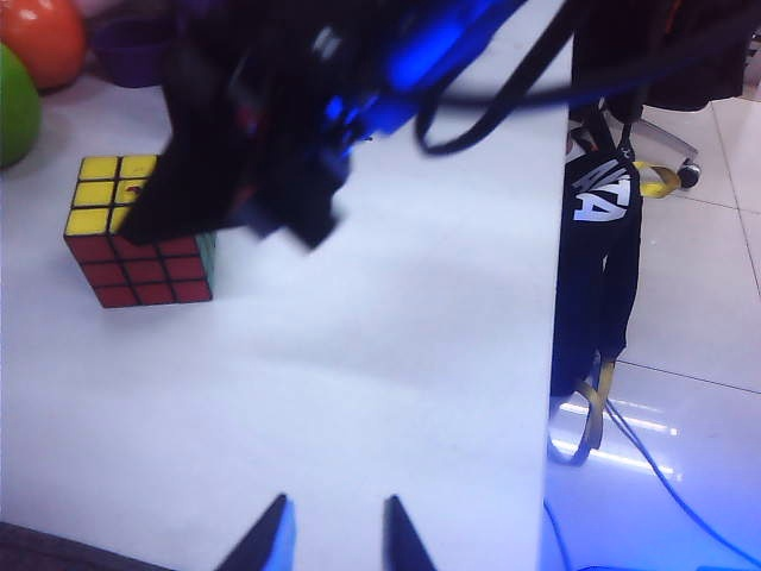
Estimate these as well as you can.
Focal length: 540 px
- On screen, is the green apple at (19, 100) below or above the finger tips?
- The green apple at (19, 100) appears above the finger tips in the 2D image.
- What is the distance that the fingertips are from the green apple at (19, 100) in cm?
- Around 35.3cm, I'd say.
